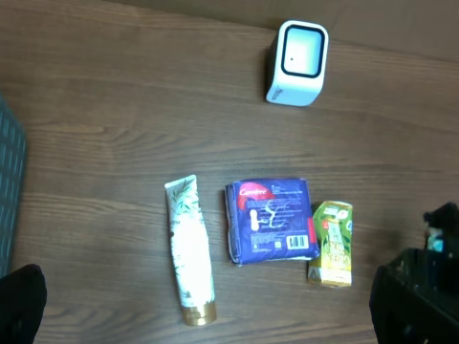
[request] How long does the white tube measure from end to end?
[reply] 0.208m
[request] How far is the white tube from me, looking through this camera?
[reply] 0.449m
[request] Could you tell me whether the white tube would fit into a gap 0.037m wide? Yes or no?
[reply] no
